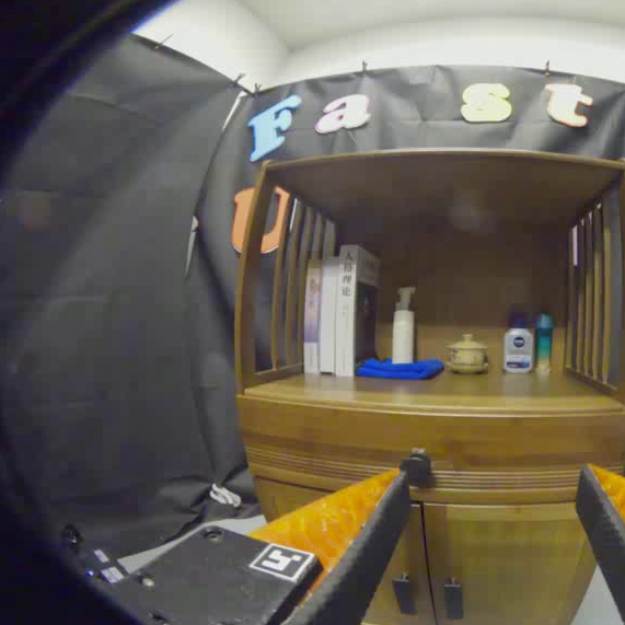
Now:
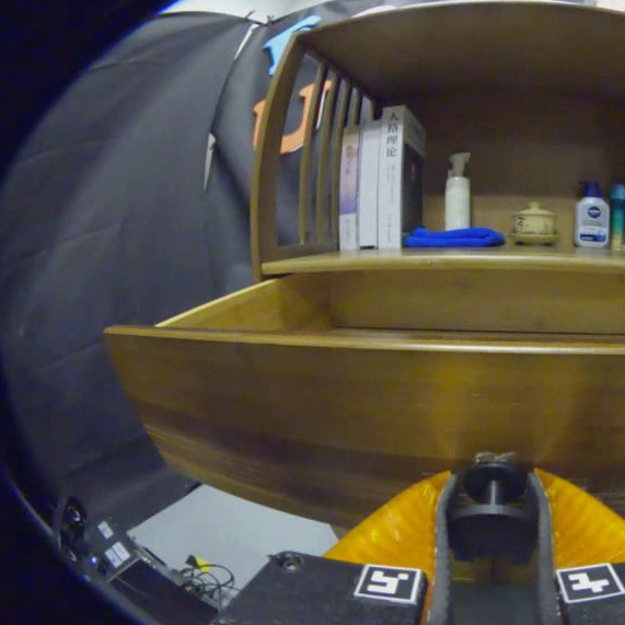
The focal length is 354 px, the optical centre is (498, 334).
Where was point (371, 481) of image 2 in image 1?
hidden
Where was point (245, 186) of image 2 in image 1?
[224, 283]
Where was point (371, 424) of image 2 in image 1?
hidden
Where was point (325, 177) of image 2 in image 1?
[293, 301]
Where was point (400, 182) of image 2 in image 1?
[353, 319]
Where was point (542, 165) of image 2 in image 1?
[476, 295]
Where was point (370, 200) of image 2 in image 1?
[329, 332]
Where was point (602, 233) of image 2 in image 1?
[526, 360]
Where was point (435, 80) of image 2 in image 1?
[386, 213]
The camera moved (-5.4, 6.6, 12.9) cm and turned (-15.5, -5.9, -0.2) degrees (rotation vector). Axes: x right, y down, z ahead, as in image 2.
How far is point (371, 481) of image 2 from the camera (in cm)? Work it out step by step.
Match in image 1: hidden, so can't triangulate
Estimated depth ≈ 16.1 cm
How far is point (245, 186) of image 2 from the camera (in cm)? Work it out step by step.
Match in image 1: (224, 283)
Lens distortion: too large to triangulate
Estimated depth ≈ 82.5 cm
